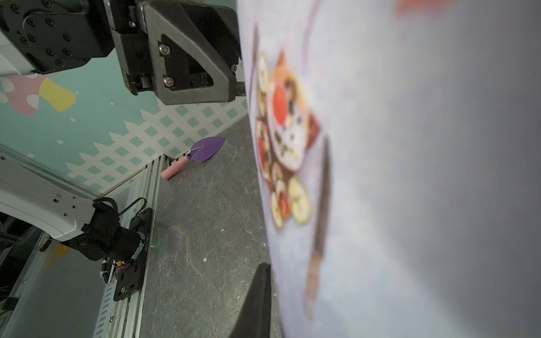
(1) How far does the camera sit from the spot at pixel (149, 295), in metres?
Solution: Around 0.446 m.
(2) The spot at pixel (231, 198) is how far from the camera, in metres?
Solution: Around 0.486 m.
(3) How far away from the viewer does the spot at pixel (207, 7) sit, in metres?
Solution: Around 0.161 m.
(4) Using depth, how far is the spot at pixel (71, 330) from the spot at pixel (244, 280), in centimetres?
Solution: Around 45.3 cm.
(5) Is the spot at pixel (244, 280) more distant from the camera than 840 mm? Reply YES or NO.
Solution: NO.
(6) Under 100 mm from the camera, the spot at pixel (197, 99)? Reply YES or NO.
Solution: NO.
